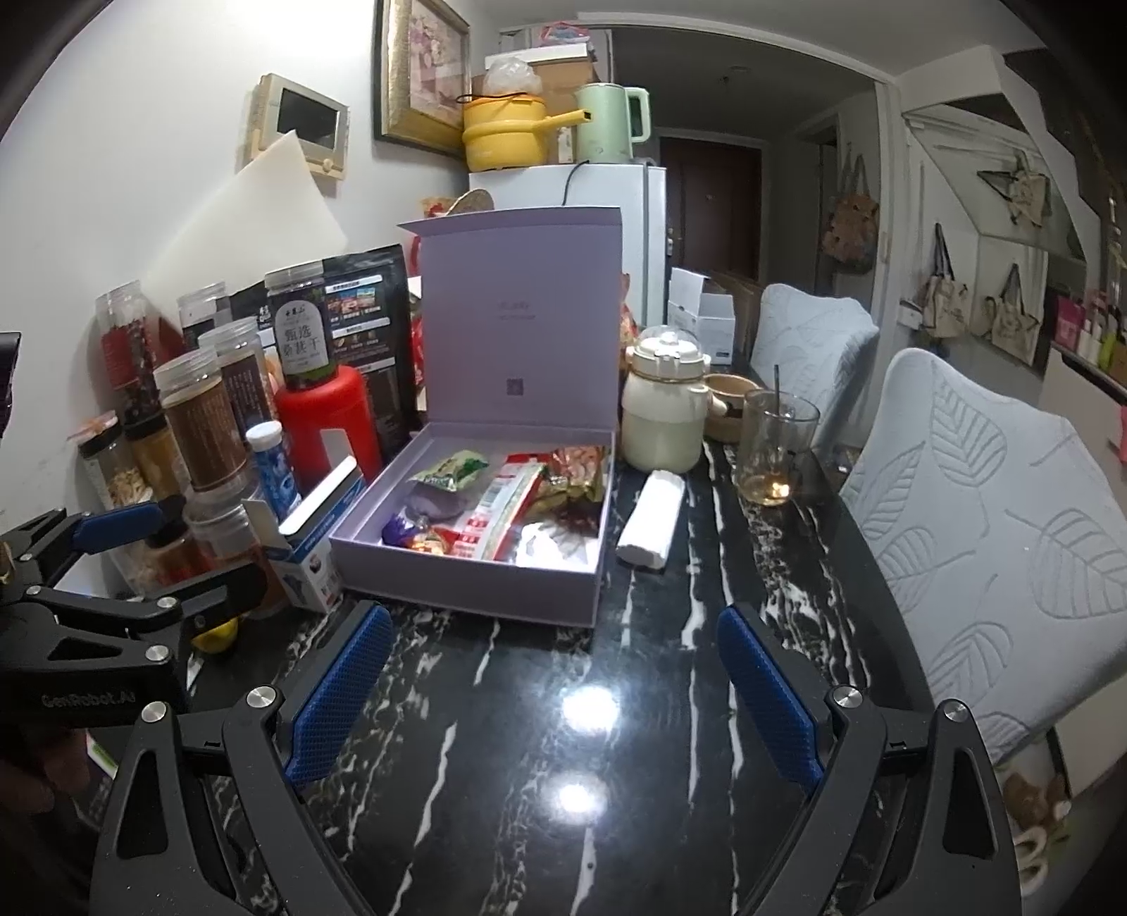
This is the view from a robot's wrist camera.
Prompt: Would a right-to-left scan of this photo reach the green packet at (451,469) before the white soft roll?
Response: no

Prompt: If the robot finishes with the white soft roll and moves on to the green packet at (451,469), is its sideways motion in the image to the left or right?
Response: left

